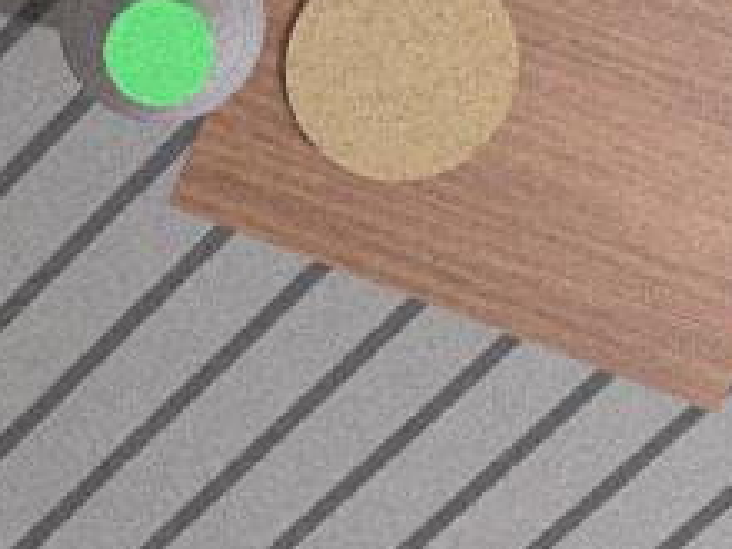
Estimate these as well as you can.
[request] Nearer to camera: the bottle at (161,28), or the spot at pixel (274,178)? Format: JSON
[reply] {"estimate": "bottle at (161,28)"}
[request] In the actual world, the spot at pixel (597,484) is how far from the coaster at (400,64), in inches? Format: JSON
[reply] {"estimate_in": 8.4}
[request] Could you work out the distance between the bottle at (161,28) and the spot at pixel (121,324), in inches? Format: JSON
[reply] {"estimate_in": 10.1}
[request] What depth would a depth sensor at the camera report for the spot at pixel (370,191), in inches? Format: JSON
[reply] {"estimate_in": 24.4}
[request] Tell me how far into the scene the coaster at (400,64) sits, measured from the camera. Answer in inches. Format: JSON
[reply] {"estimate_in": 23.7}
